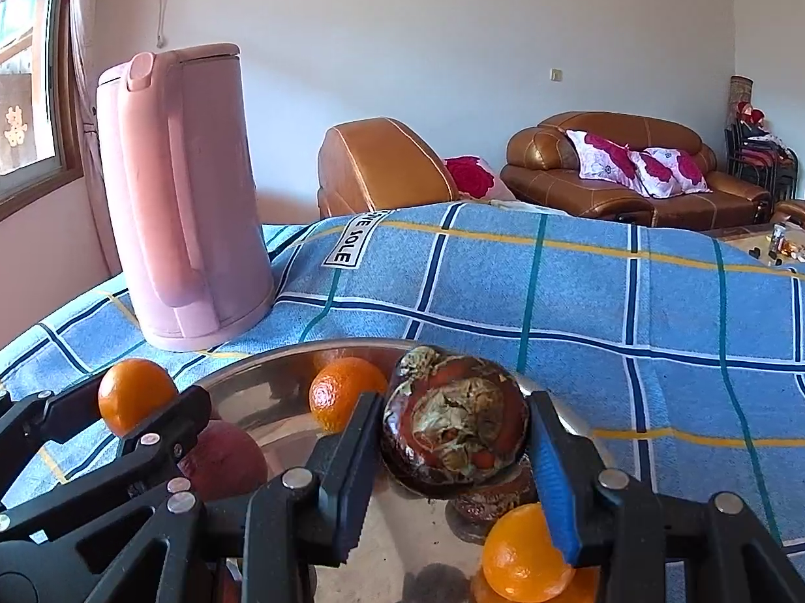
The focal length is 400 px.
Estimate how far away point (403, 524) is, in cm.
15.7
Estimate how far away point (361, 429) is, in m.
0.093
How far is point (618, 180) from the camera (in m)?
2.080
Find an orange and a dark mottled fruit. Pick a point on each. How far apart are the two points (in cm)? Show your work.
Orange: at (524, 568), depth ≈ 11.5 cm
Dark mottled fruit: at (455, 418), depth ≈ 9.8 cm
Difference across the image ≈ 6.9 cm
Depth difference = 11.5 − 9.8 = 1.7 cm
Distance = √(difference across the image² + depth difference²) = √(6.9² + 1.7²) = 7.1 cm
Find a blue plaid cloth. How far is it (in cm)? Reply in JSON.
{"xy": [676, 380], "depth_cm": 23.5}
